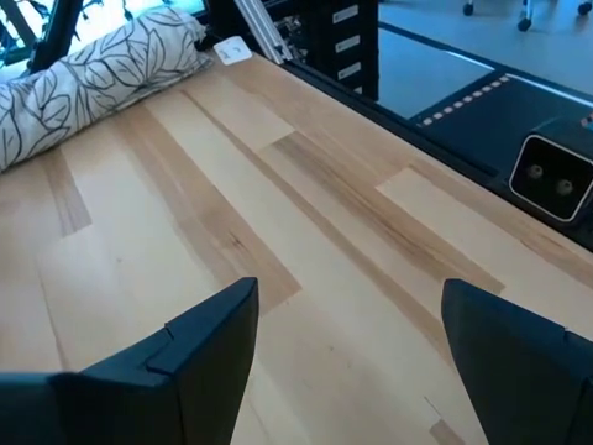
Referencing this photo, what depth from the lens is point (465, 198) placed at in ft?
0.873

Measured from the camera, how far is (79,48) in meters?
0.429

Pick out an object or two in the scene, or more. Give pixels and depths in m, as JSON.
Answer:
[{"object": "bare wooden table", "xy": [289, 211], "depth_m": 0.285}]

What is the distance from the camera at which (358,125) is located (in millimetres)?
343

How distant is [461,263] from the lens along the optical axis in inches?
9.10

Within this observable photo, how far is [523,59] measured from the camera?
1.944 metres

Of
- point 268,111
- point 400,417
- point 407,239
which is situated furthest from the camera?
point 268,111

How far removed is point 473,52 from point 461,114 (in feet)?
1.972

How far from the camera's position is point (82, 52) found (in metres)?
0.396

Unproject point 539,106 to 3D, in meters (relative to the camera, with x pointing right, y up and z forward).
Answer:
(1.046, 0.498, 1.666)

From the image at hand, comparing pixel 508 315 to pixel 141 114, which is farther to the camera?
pixel 141 114

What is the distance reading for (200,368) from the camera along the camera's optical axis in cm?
6.7

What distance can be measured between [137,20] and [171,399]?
1.436 ft

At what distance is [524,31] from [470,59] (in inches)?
17.31

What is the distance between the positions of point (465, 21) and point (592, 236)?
257.3 centimetres

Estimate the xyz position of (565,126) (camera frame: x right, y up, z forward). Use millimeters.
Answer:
(151, 54, 216)

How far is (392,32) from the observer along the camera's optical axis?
237.8cm

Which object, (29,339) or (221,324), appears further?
(29,339)
